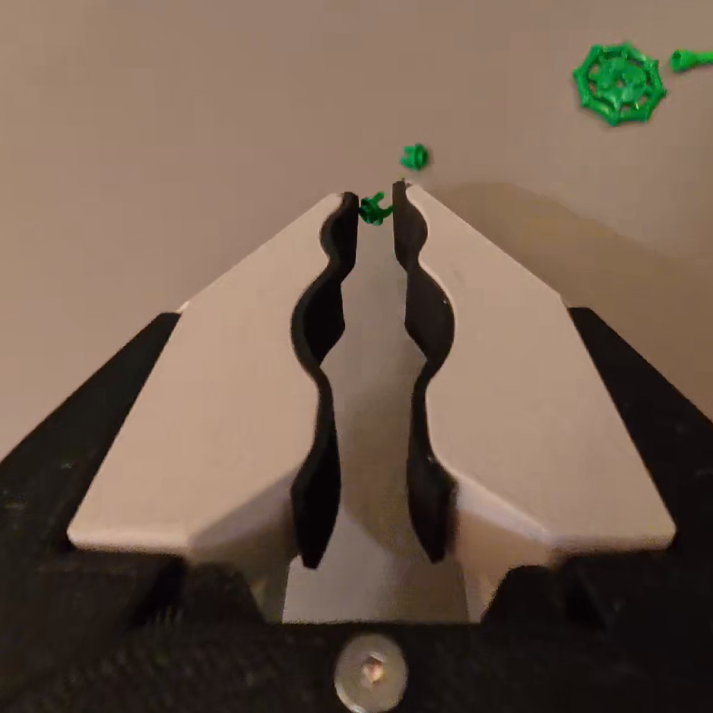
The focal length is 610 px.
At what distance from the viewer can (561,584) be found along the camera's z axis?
2.56 inches

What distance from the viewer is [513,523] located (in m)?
0.069

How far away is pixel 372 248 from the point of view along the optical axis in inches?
7.08

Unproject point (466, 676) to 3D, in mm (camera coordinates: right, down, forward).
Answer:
(9, 25, 55)

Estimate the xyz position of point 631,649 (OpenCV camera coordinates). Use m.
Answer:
(0.024, 0.024, 0.056)

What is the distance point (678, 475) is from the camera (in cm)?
7.2

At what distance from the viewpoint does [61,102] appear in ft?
0.602

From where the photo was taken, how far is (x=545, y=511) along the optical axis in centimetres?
7.0

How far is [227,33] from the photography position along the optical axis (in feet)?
0.610

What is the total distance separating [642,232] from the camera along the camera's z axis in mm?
180

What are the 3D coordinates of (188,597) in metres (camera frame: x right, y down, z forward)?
(-0.016, 0.022, 0.065)

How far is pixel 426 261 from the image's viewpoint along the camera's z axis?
0.346 ft
